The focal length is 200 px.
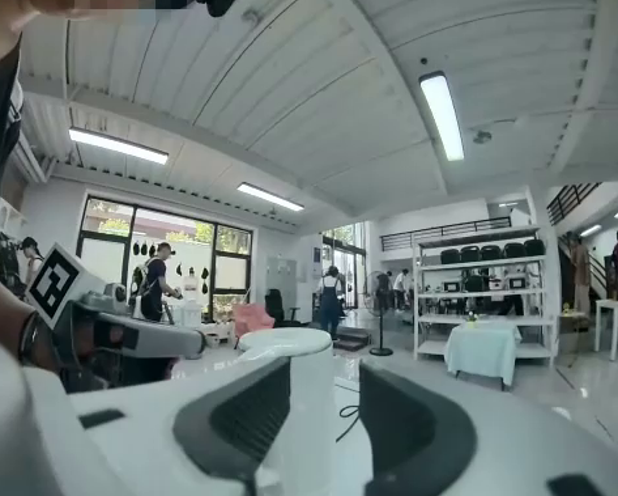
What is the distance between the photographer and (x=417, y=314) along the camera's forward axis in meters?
2.508

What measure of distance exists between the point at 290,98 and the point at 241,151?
987mm

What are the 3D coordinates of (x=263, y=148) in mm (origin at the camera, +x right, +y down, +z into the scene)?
(-597, -1277, 2418)

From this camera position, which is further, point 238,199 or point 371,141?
point 238,199

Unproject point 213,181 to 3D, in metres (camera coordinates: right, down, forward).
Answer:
(-1.606, -1.130, 3.146)

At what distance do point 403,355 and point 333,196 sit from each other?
3035 mm

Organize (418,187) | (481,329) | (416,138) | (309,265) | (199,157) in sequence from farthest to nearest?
(309,265), (418,187), (199,157), (416,138), (481,329)

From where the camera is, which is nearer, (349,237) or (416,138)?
(416,138)

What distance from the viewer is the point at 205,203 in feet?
12.253

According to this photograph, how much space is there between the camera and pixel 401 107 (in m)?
1.637

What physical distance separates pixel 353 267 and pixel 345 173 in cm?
325.8

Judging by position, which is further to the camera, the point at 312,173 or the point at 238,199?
the point at 238,199

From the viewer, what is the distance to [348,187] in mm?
3338

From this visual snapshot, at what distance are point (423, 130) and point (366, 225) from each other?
4077 millimetres

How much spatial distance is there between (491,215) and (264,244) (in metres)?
8.632

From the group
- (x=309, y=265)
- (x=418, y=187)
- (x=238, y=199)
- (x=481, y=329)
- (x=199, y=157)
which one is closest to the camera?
(x=481, y=329)

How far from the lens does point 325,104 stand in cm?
172.3

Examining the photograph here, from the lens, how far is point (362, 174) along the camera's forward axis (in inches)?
114.16

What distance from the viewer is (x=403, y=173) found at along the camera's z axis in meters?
2.746

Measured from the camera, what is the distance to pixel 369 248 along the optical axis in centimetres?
551.8

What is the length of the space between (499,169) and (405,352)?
10.973ft

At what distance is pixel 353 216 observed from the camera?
412.3cm

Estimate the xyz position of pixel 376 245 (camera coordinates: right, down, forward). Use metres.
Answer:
(2.026, -0.095, 5.690)
